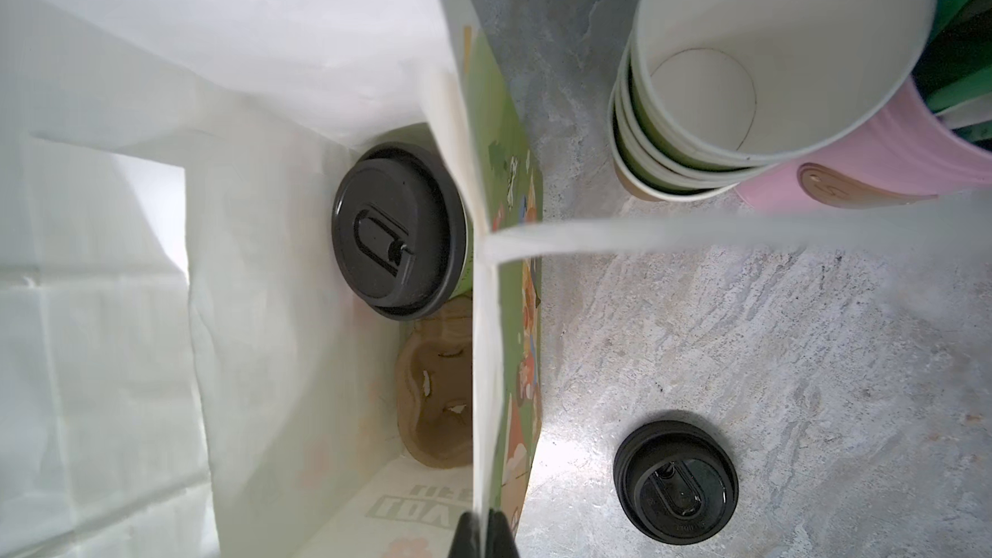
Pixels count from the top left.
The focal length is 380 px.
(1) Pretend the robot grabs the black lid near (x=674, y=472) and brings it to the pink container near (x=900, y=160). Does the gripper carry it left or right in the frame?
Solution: right
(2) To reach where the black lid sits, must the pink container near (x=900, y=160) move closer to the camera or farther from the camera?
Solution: farther
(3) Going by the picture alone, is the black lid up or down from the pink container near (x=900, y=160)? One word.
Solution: down
